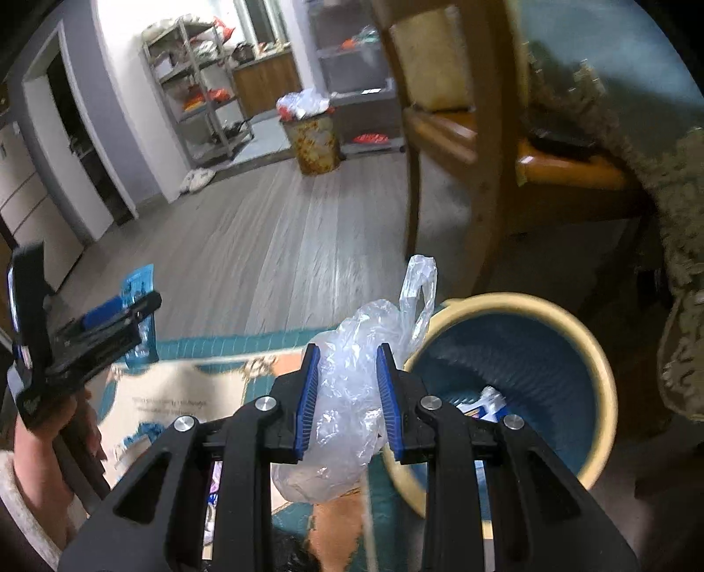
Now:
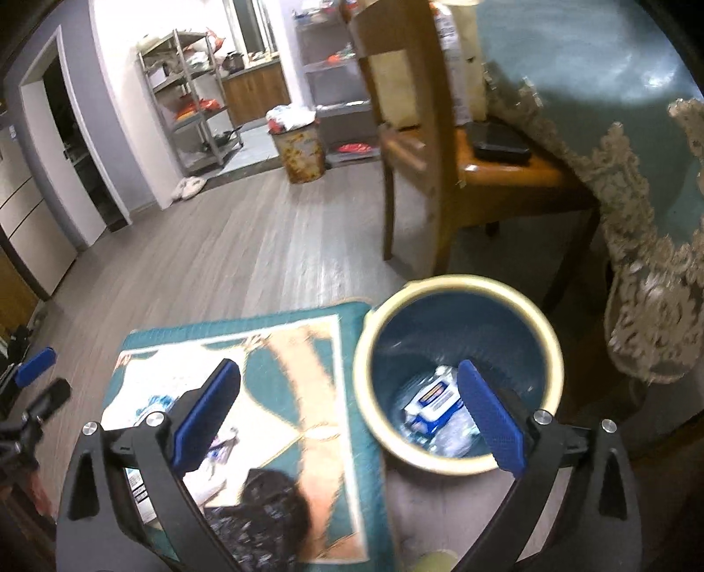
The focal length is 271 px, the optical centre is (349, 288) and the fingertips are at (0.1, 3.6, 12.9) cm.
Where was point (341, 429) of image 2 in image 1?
[360, 483]
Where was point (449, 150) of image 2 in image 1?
[508, 138]
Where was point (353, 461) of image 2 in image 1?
[372, 522]
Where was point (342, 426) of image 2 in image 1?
[361, 480]
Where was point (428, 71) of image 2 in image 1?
[492, 36]
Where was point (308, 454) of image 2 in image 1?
[320, 510]
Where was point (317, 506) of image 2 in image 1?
[331, 565]
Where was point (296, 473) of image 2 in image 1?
[306, 529]
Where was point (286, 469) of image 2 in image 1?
[293, 524]
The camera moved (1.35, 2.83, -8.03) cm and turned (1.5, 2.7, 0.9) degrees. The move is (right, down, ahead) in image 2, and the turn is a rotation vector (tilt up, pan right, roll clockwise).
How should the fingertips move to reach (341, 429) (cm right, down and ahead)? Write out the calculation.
In image 1: (360, 483)
Lens distortion: too large to triangulate
Depth ≈ 28.6 cm
Right of the camera ≈ -0.9 cm
Down from the camera ≈ 16.5 cm
From the fingertips = (right, down, depth) - fingertips = (-0.9, 16.5, 28.6) - (0.1, 3.6, 12.9) = (-1.0, 12.9, 15.7) cm
If I closed now, would that point be between the fingertips? no
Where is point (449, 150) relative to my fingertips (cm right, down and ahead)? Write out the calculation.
In image 1: (508, 138)
Lens distortion: too large to triangulate
Depth ≈ 25.2 cm
Right of the camera ≈ 10.8 cm
Down from the camera ≈ -15.0 cm
From the fingertips = (right, down, depth) - fingertips = (10.8, -15.0, 25.2) - (0.1, 3.6, 12.9) = (10.7, -18.6, 12.3) cm
If I closed now, would that point be between the fingertips? no
